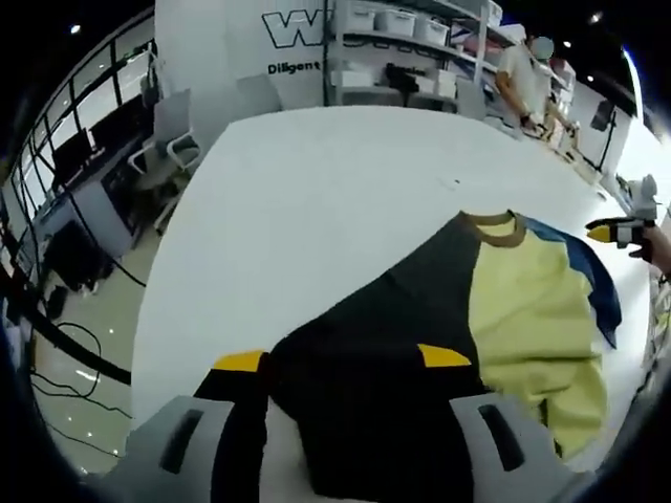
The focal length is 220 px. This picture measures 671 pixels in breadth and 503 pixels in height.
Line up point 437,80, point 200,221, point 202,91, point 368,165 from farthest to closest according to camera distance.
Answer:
1. point 437,80
2. point 202,91
3. point 368,165
4. point 200,221

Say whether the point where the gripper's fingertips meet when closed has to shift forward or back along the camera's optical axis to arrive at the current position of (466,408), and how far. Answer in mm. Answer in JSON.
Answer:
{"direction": "back", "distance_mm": 71}

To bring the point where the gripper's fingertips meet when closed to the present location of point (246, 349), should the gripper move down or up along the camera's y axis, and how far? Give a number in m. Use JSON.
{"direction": "down", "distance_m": 0.032}

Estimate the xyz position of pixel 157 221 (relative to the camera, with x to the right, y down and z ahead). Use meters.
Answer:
(-1.453, -0.234, 1.314)

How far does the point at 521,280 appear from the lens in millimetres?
197

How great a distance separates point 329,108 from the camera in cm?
68.5

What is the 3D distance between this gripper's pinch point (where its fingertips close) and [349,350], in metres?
0.03

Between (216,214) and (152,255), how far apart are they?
4.966 ft

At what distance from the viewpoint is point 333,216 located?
269mm

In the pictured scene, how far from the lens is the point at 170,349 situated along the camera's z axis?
0.15m

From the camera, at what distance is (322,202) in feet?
0.94

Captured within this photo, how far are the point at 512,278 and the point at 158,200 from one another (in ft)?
7.90

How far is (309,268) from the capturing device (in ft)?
0.71

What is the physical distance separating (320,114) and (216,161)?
15.11 inches

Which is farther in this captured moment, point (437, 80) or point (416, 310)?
point (437, 80)

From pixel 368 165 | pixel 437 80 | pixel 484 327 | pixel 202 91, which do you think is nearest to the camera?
pixel 484 327

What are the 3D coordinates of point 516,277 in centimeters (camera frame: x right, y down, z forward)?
(20.7, 3.1, 20.1)

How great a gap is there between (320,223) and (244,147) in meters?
0.34

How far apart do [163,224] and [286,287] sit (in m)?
1.87

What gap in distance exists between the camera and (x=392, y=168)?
1.174 ft

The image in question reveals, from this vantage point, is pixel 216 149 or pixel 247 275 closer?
pixel 247 275

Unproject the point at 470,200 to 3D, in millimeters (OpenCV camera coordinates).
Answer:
(205, -80, 303)

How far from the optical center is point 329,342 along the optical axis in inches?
6.18

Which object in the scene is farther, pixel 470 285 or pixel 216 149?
pixel 216 149

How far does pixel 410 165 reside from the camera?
37.1 centimetres

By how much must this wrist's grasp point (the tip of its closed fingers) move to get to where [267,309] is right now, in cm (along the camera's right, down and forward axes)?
(-6.2, 0.2, 6.2)

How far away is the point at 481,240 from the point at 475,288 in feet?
0.26
